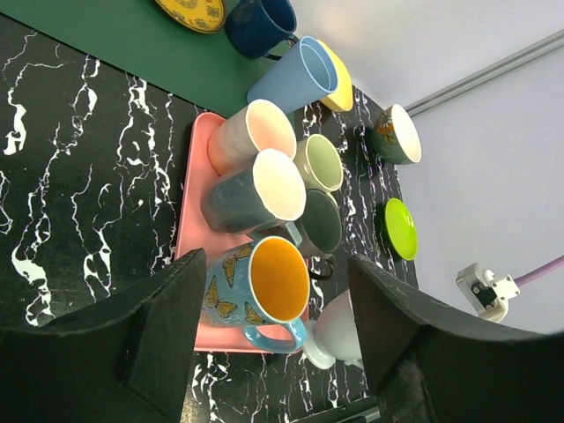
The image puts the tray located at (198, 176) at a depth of 43.6 cm.
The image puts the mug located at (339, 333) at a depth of 37.3 cm.
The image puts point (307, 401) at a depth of 47.5 cm.
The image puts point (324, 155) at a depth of 53.6 cm.
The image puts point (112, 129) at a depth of 37.3 cm.
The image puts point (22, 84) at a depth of 32.0 cm.
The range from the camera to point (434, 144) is 94.1 cm.
